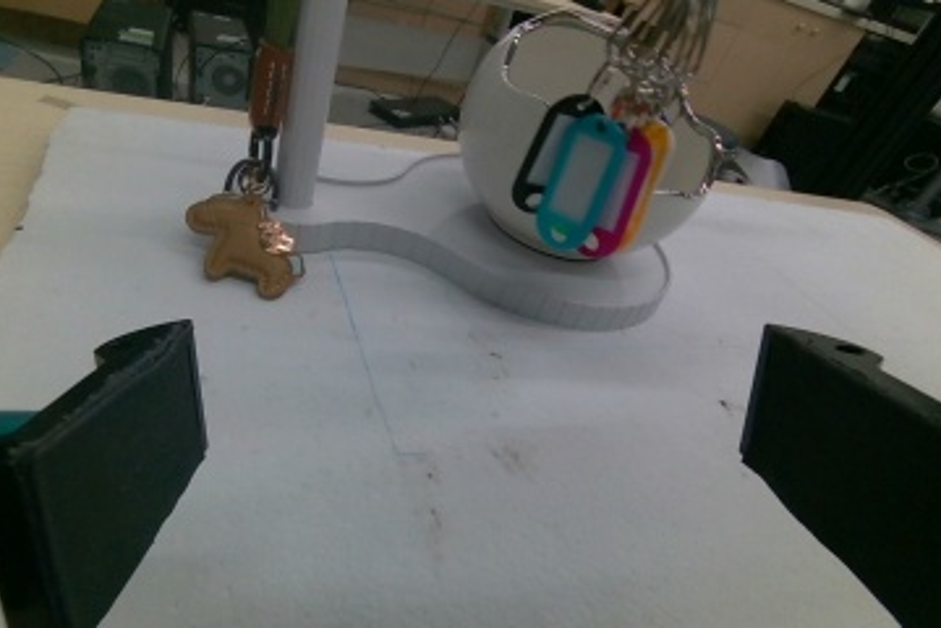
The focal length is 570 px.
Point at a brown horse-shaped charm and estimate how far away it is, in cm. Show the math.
Pixel: (252, 244)
Edge pixels: (206, 260), (285, 232)
Apparent size = sqrt((285 - 206)^2 + (260 - 232)^2) = 84 px
Physical size: about 3.7 cm
Distance from the camera = focal length * physical size / apparent size = 570 * 3.7 / 84 = 25.1 cm
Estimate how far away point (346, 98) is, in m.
2.341
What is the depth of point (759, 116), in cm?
294.3
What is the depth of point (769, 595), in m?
0.189
